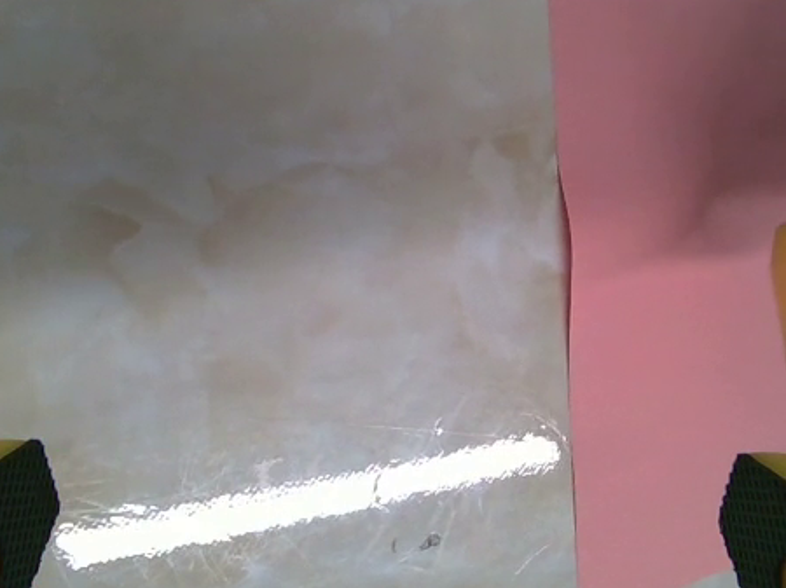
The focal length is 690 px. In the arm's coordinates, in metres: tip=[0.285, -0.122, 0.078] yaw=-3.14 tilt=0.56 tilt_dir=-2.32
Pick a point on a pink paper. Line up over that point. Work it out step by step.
Pink paper: at (753, 67)
Spot straight below the gripper: (272, 367)
Error right in the image ≈ 0.141 m
Error up in the image ≈ 0.077 m
Image right, in the arm's axes = (cos(yaw), sin(yaw)) = (cos(-3.14), sin(-3.14)) = (-1.000, -0.002)
Image up, in the arm's axes = (-sin(yaw), cos(yaw)) = (0.002, -1.000)
Move = error right × image right + error up × image up = 0.141 × (-1.000, -0.002) + 0.077 × (0.002, -1.000) = (-0.141, -0.077) m
New position = tip + move = (0.285, -0.122) + (-0.141, -0.077) = (0.144, -0.199) m
Length of the move = √((-0.141)² + (-0.077)²) = 0.161 m
Lined up before moving (within 0.02 m)? 0.161 ≥ 0.02, so no
